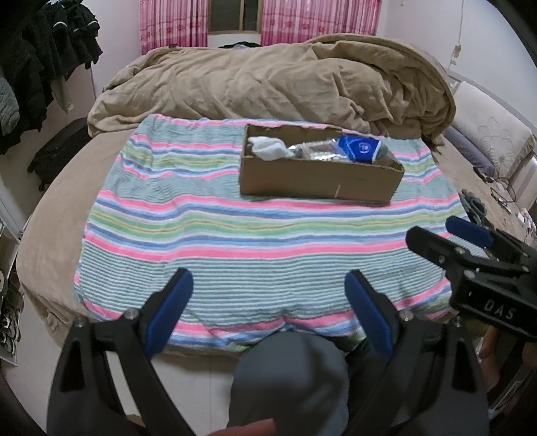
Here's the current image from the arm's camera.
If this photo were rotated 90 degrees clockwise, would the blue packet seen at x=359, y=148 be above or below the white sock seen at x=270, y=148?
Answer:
Below
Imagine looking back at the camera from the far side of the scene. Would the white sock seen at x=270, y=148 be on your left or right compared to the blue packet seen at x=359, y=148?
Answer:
Right
